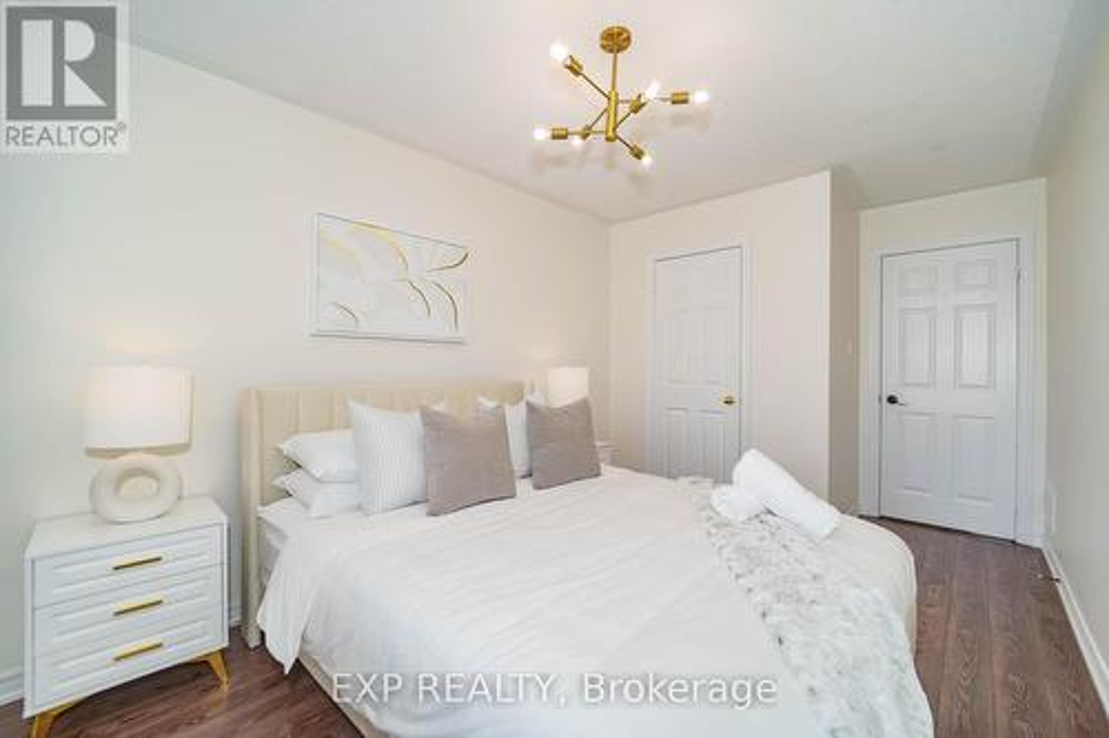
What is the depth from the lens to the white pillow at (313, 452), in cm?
207.3
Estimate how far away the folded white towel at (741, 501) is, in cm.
189.9
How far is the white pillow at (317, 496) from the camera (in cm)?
201.0
